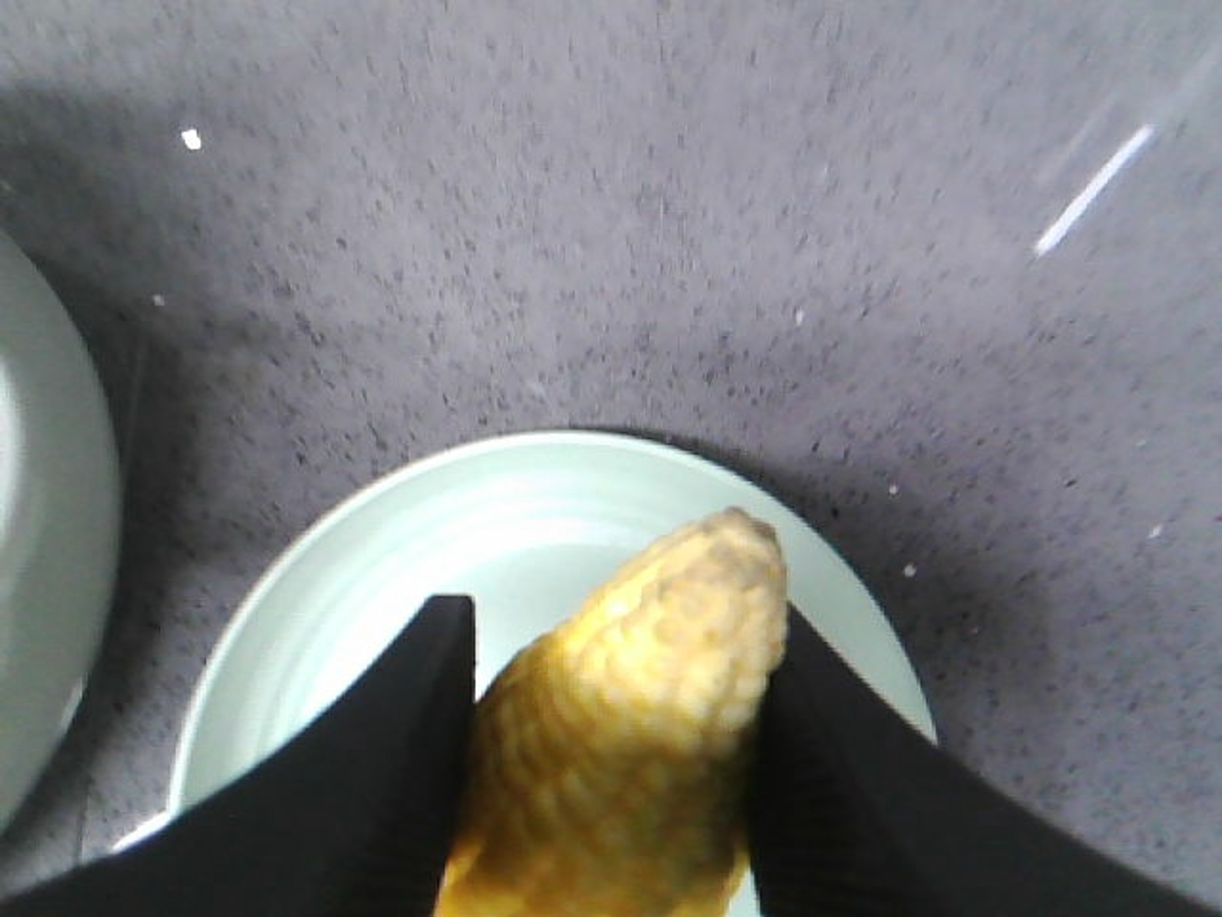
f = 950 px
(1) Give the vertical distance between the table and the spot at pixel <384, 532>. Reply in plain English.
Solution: It's 0.023 meters up.
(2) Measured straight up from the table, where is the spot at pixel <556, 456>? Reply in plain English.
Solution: It's 0.030 meters up.
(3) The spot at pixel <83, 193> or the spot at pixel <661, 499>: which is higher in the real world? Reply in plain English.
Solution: It's the spot at pixel <661, 499>.
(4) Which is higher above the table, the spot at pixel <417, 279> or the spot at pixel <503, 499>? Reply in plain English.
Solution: It's the spot at pixel <503, 499>.
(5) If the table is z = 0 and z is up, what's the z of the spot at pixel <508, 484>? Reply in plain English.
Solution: It's 0.024 meters up.
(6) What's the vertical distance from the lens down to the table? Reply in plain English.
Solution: The camera is at 0.286 meters.
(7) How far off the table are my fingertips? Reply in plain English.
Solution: I'd estimate 0.161 meters.
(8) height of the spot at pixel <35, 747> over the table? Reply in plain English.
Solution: Its height is 0.029 meters.
